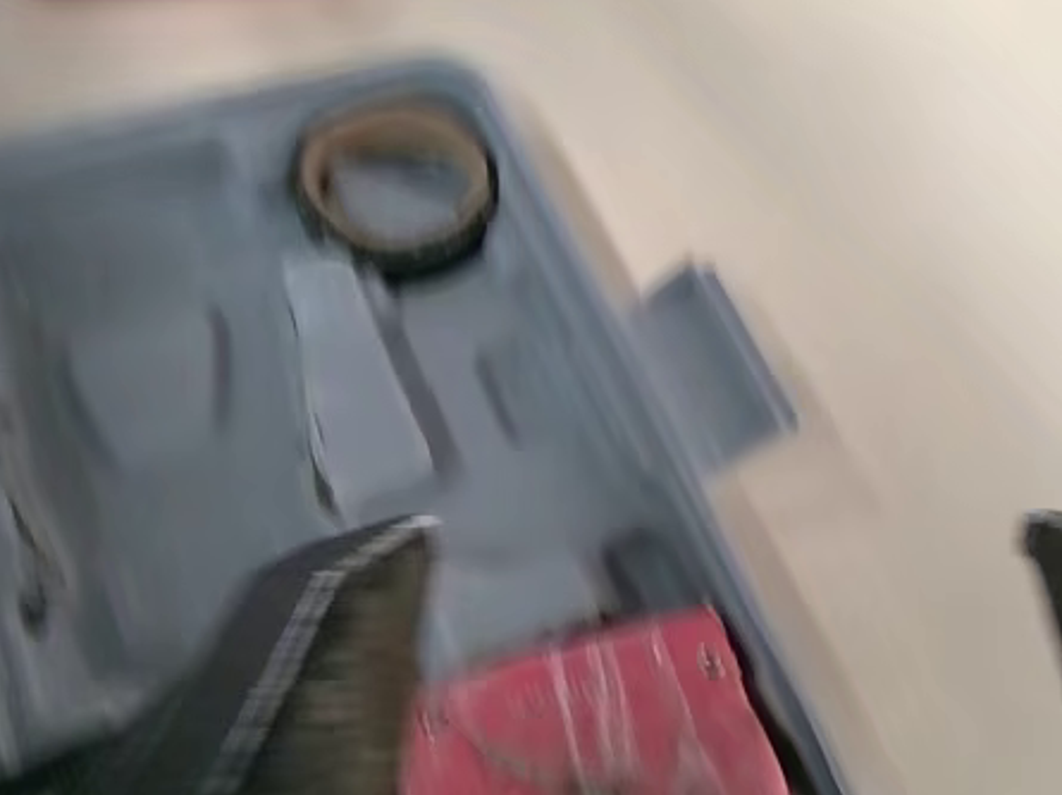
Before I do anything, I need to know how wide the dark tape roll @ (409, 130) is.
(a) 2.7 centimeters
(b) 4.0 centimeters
b

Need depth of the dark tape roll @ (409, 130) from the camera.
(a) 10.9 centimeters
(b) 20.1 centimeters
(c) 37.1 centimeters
b

